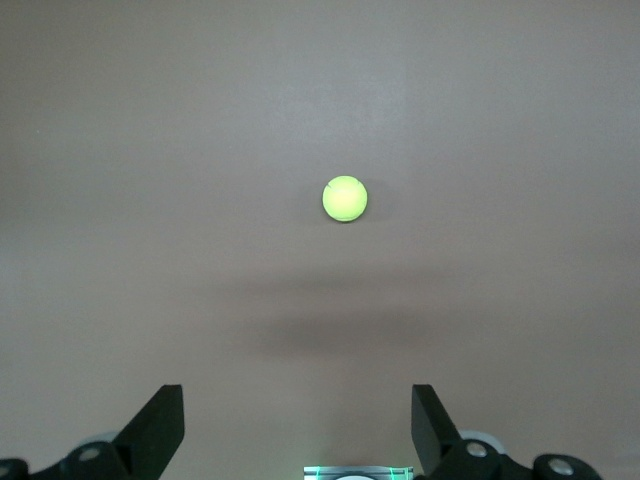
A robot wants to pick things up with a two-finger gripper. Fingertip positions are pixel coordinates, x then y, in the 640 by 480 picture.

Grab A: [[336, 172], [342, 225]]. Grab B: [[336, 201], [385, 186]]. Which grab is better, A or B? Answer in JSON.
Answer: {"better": "A", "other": "finger_hits_object"}

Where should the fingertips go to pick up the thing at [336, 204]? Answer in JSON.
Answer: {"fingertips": [[320, 215], [368, 181]]}

